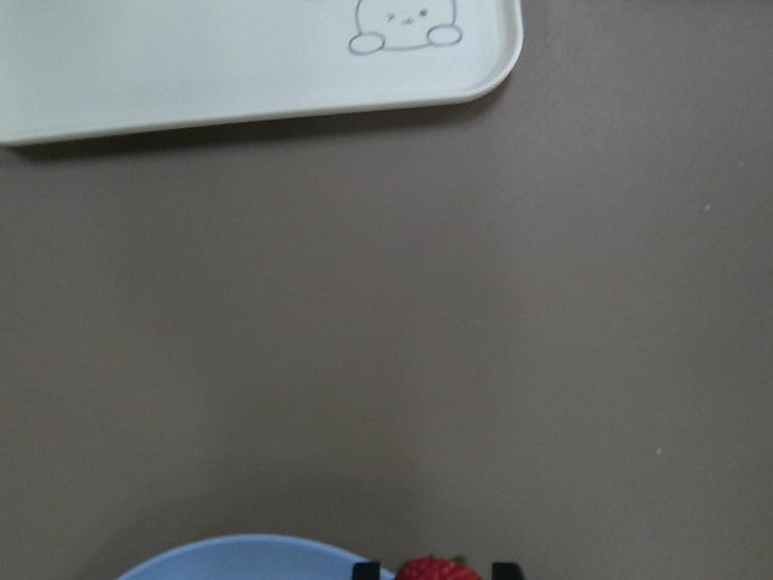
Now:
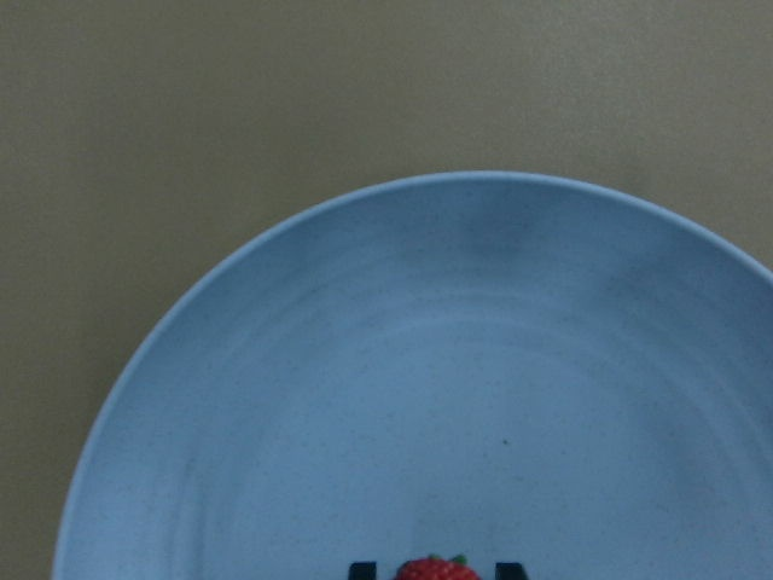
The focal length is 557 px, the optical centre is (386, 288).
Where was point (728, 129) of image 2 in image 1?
[387, 509]
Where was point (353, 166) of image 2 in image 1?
[145, 529]
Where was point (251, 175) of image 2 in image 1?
[80, 534]
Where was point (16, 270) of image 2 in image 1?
out of view
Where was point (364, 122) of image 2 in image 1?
[152, 497]
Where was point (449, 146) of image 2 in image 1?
[207, 516]
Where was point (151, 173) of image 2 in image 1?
[15, 530]
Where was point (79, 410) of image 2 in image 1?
out of view
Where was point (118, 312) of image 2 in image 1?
out of view
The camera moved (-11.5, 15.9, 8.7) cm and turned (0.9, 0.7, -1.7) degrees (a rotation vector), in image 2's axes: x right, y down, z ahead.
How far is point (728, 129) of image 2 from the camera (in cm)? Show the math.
Match in image 1: (387, 509)
Lens distortion: small
Corrected for the turn = (387, 509) rotated by (-0.9, -0.7, 1.7) degrees = (373, 519)
Parallax in y = 519 - 129 = 390 px
Pixels from centre = 519 - 288 = 231 px
Depth = (focal length * move down - pixels from centre * move ahead) / parallax = (557 * 15.9 - 231 * 8.7) / 390 = (8856.3 - 2009.7) / 390 = 6846.6 / 390 = 17.6 cm
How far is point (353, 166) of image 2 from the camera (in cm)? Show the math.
Match in image 1: (145, 529)
Lens distortion: small
Corrected for the turn = (145, 529) rotated by (-0.9, -0.7, 1.7) degrees = (128, 533)
Parallax in y = 533 - 166 = 367 px
Pixels from centre = 533 - 288 = 245 px
Depth = (focal length * move down - pixels from centre * move ahead) / parallax = (557 * 15.9 - 245 * 8.7) / 367 = (8856.3 - 2131.5) / 367 = 6724.8 / 367 = 18.3 cm
